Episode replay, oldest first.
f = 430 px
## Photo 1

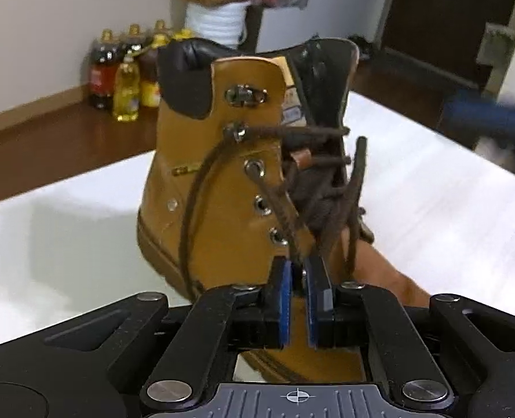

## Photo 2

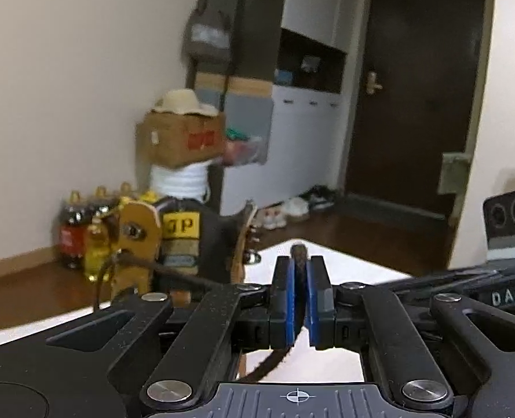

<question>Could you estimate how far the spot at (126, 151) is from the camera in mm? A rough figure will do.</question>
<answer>2187</answer>
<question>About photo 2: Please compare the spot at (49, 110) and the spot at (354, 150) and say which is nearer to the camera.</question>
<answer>spot at (49, 110)</answer>
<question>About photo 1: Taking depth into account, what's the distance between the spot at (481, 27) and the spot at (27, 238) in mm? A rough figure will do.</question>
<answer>3574</answer>
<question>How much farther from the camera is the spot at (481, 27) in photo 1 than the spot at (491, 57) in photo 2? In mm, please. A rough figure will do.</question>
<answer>1211</answer>
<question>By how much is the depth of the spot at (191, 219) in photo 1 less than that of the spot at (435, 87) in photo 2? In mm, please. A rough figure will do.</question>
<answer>3039</answer>
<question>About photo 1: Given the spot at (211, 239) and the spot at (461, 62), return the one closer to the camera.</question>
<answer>spot at (211, 239)</answer>
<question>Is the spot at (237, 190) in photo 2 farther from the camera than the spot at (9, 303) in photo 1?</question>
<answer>Yep</answer>
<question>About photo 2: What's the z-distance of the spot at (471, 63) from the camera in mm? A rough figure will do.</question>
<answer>3100</answer>
